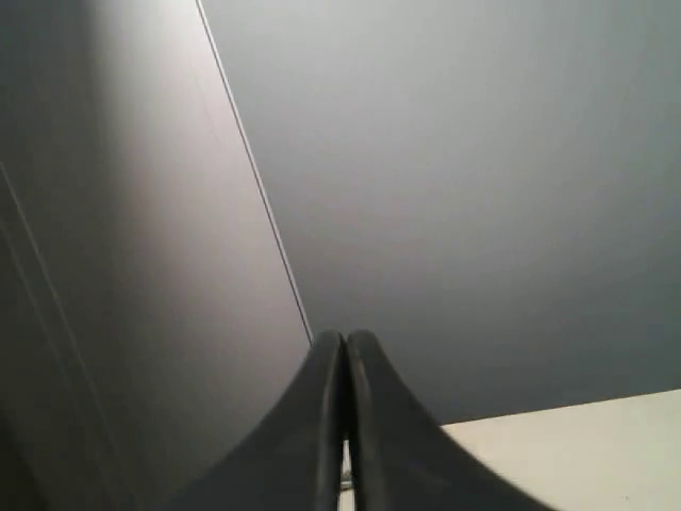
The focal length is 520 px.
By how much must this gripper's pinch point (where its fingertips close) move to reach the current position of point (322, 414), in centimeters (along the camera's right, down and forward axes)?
(-0.4, -0.3, -3.7)

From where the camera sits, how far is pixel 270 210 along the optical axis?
1.053 m

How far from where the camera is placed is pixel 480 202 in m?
0.947

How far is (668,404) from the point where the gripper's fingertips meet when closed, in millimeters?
667

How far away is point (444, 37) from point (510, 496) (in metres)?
0.915

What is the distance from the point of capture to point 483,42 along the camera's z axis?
2.874ft

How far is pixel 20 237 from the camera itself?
1208 millimetres

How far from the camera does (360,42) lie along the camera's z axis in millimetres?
919

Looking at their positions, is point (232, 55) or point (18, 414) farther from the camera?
point (18, 414)

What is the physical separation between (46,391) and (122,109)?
2.451 feet

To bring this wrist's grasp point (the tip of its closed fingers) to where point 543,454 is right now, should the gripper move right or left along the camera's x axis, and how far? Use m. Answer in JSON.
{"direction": "right", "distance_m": 0.233}

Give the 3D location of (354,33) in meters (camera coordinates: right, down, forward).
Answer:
(0.028, -0.345, 0.917)

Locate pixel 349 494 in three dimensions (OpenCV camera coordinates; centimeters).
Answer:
(0.2, 4.9, 9.9)

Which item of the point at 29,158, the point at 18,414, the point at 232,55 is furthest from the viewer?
the point at 18,414

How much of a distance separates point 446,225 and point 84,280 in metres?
0.816

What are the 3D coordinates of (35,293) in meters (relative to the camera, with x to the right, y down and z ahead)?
(-0.710, 0.144, 1.239)

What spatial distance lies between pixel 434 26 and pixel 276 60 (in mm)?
288

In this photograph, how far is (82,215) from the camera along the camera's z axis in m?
1.150

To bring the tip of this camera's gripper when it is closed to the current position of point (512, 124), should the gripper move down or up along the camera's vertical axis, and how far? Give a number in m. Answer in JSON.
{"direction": "up", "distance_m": 0.216}

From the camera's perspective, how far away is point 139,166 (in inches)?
42.77

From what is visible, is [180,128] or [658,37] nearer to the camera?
[658,37]

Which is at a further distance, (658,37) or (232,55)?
(232,55)

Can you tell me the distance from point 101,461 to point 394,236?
96.2cm

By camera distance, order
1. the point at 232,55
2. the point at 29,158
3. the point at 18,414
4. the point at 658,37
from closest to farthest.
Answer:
1. the point at 658,37
2. the point at 232,55
3. the point at 29,158
4. the point at 18,414

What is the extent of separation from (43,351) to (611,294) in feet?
4.129

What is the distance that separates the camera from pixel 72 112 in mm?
1089

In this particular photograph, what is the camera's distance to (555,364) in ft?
3.245
